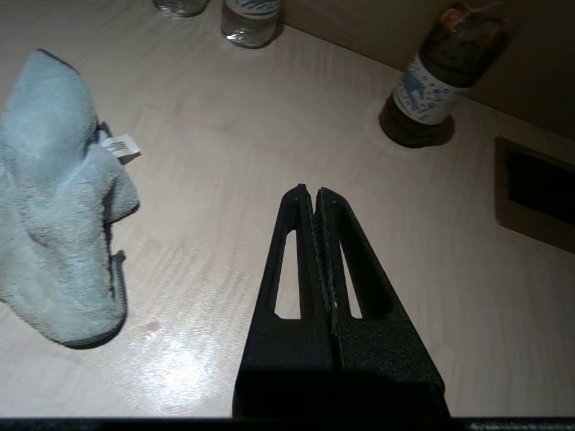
Tell me which of the surface at (153, 42) and the surface at (498, 383) is more distant from the lens.

surface at (153, 42)

